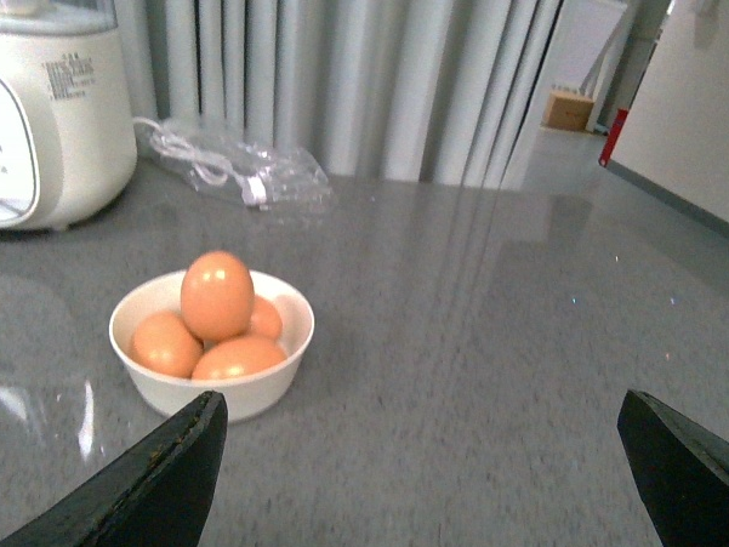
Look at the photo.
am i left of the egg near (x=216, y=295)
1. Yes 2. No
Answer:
2
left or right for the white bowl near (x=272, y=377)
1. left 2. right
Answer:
1
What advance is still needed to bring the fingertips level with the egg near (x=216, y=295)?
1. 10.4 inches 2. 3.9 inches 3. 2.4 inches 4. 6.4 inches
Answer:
4
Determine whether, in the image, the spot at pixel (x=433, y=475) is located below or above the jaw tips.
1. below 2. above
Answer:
1
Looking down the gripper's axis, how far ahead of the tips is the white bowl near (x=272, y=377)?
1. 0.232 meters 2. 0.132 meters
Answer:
2
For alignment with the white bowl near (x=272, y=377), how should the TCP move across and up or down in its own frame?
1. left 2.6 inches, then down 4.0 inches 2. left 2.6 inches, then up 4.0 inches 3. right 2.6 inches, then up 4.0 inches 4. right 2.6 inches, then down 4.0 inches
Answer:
1
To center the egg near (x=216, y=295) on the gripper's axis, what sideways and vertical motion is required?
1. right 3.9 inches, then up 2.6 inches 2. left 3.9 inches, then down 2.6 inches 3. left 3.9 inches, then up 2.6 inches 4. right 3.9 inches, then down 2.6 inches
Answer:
2
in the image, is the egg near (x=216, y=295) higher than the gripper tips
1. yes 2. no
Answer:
1
